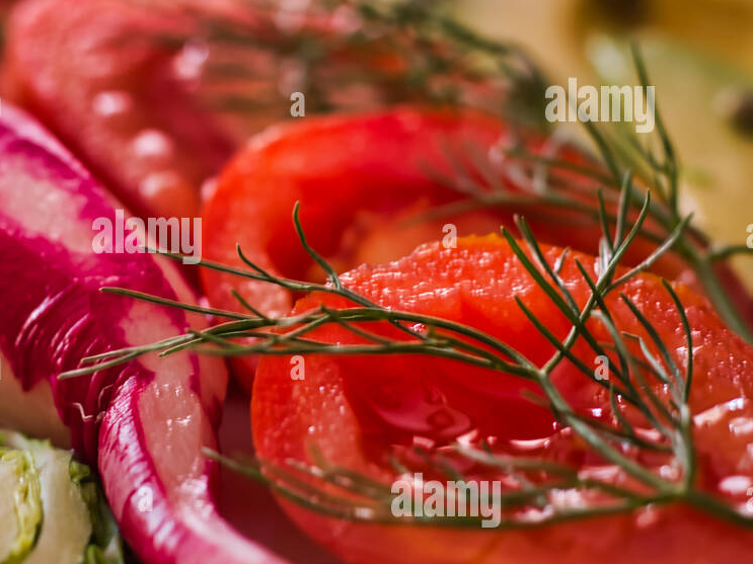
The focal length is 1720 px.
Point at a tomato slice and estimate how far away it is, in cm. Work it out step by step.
Position in the image: (383, 203)
Edges: (209, 198), (739, 282)
Span in the image = √((739 − 209)² + (282 − 198)²) = 537 px
Real span ≈ 4.7 cm
Distance from the camera = focal length × real span / span in the image = 1720 × 4.7 / 537 = 15.1 cm
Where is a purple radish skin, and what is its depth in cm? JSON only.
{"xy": [15, 307], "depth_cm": 14.0}
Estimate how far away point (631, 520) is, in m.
0.120
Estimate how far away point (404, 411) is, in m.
0.130
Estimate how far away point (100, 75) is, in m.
0.172
